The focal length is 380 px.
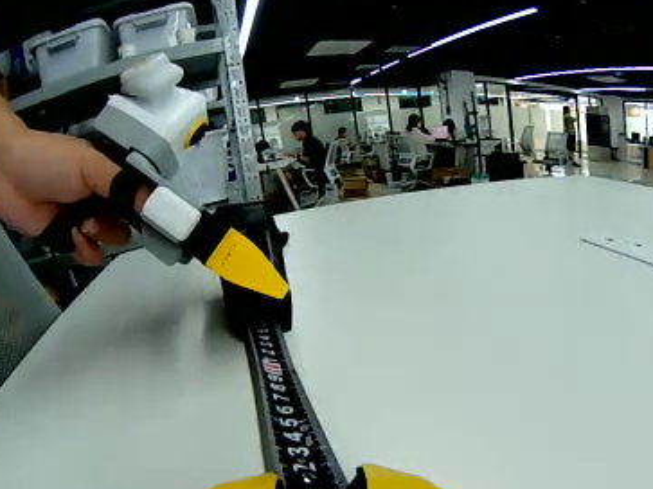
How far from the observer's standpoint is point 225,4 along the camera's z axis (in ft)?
3.172

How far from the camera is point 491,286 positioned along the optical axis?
0.271m

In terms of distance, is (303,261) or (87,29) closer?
(303,261)

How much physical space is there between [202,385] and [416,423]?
121 millimetres

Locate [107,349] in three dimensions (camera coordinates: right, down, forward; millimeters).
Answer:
(-172, 78, 254)

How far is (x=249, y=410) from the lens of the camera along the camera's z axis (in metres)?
0.170

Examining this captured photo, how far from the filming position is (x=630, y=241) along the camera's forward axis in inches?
12.92

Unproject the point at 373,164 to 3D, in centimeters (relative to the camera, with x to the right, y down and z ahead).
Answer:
(70.2, -122.1, 566.0)

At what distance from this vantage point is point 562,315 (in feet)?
0.695

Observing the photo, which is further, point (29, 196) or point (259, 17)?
point (259, 17)

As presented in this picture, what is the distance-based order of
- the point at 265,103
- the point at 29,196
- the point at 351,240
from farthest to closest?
1. the point at 265,103
2. the point at 351,240
3. the point at 29,196

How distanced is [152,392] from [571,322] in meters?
0.261

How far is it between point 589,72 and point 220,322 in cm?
696.4

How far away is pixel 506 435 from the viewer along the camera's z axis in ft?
0.419

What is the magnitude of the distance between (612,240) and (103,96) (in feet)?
4.701

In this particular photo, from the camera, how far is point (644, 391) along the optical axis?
0.415ft

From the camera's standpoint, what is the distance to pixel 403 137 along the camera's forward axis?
5372 mm

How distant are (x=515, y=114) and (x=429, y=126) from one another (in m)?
1.475

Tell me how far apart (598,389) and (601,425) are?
0.027m

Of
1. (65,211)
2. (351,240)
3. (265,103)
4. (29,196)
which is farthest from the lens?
(265,103)

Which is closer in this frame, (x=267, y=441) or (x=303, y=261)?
(x=267, y=441)

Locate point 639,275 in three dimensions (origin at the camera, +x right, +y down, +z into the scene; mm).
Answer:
(270, 17, 246)

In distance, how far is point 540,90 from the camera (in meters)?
5.276
